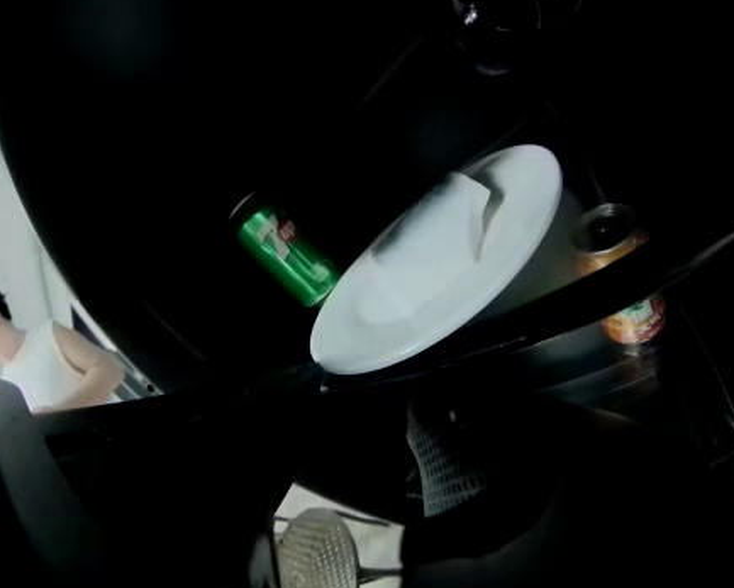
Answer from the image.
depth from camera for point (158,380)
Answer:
0.157 m.
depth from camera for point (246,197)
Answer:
0.186 m.
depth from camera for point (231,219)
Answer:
0.190 m.
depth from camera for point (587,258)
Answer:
0.155 m.
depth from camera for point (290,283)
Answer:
0.208 m.
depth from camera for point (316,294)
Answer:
0.213 m.
